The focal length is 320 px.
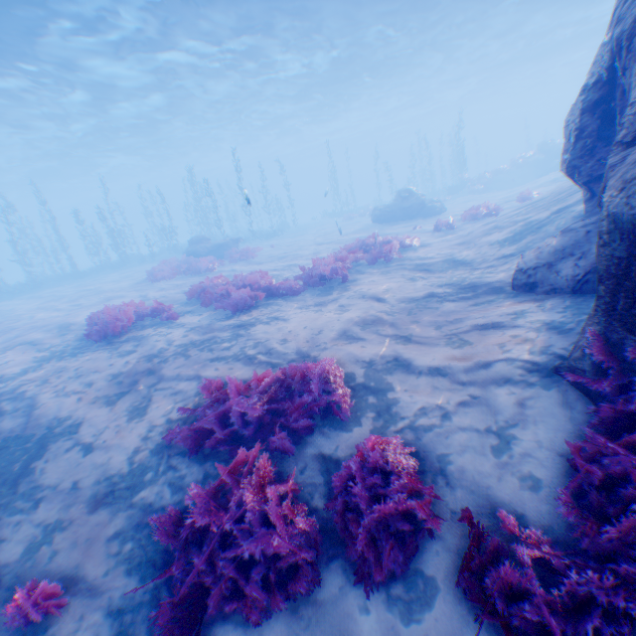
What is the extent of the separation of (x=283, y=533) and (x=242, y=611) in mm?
683

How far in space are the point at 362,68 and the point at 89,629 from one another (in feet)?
121

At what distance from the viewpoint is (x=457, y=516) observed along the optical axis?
2996mm

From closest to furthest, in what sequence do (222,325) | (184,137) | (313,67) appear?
(222,325)
(313,67)
(184,137)

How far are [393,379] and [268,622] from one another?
297 centimetres

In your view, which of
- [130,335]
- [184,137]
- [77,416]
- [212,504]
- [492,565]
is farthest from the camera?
[184,137]

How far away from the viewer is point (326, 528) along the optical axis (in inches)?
130

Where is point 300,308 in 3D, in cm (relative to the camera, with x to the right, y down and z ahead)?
(-45, -25, 830)

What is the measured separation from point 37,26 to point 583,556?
25.6 metres

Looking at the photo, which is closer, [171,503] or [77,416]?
[171,503]

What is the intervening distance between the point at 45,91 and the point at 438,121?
6757cm

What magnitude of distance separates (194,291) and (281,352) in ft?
22.0

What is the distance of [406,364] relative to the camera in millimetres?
4789

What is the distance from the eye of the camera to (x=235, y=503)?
3.38 metres

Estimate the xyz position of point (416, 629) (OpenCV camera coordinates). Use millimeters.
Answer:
(797, 2510, 2562)

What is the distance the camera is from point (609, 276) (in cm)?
298

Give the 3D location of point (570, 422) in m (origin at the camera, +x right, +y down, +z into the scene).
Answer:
(2.49, 1.03, 3.13)

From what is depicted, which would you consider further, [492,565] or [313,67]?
[313,67]

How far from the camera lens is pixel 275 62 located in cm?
2409

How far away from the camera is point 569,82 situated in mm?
54062

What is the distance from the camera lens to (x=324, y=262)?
1069 cm

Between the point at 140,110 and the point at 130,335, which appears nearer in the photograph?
the point at 130,335

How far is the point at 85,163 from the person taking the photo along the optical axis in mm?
42219
